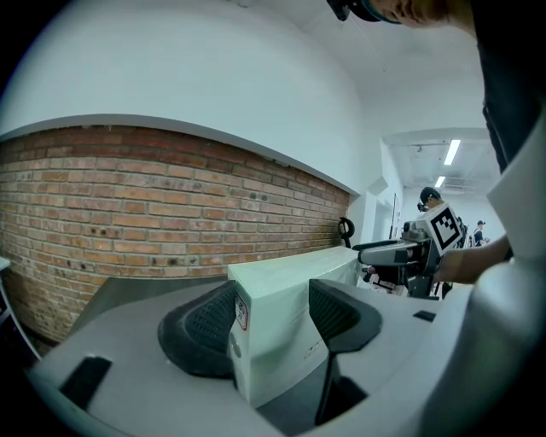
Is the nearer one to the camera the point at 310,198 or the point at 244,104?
the point at 244,104

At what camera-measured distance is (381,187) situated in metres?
1.23

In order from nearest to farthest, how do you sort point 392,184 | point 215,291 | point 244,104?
point 215,291 → point 244,104 → point 392,184

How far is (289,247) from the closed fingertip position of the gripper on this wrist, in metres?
0.80

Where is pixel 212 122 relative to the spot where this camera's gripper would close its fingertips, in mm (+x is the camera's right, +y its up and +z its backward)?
(-252, 424, -302)

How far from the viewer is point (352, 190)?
112.9cm

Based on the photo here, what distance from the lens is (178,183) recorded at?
1.577ft

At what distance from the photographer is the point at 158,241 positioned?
17.56 inches

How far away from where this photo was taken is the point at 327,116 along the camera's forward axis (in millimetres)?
790

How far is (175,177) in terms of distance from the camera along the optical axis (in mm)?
468

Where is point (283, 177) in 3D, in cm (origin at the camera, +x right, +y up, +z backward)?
(5.6, 25.0, -79.7)

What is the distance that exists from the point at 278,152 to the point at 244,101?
295 mm

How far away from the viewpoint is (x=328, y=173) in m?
0.84

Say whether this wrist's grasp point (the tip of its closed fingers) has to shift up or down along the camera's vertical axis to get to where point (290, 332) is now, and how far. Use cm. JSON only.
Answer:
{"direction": "down", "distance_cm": 5.9}

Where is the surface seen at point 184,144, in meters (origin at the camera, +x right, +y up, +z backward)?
(-0.408, 0.325, -0.468)

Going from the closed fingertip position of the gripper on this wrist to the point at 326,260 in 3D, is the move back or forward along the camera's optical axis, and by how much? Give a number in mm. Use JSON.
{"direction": "forward", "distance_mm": 19}

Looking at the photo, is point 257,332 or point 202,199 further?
point 202,199

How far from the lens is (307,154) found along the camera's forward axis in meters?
0.71

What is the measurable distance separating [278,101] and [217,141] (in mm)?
392

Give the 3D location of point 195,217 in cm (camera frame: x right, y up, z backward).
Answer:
(-36.4, -0.4, -53.8)

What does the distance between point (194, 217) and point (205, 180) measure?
6.99 inches

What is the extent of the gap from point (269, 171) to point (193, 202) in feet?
1.47

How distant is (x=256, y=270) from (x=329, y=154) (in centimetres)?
96.8

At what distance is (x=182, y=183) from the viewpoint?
19.23 inches

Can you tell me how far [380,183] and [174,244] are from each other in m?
1.80

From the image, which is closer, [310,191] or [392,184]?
[310,191]

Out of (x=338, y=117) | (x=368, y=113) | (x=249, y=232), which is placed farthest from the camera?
(x=368, y=113)
